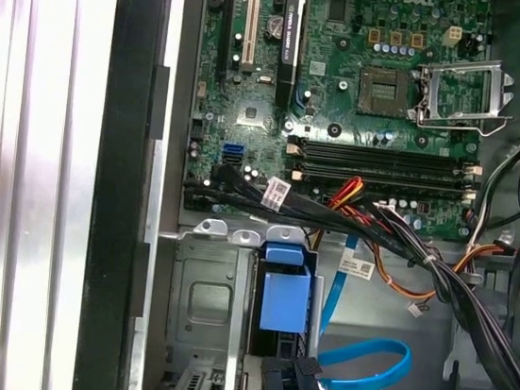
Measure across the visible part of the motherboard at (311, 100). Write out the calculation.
True size ≈ 23.2 cm
Endpoints: (197, 87), (477, 121)
Size in pixels = sqrt((477 - 197)^2 + (121 - 87)^2) = 282 px
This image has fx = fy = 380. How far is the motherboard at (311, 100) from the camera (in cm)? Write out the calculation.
Depth = focal length * true size / size in pixels = 380 * 23.2 / 282 = 31.3 cm
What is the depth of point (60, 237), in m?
0.327
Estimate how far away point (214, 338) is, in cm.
32.2
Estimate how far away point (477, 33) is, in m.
0.318
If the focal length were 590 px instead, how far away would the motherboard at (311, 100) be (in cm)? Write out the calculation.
Depth = focal length * true size / size in pixels = 590 * 23.2 / 282 = 48.5 cm
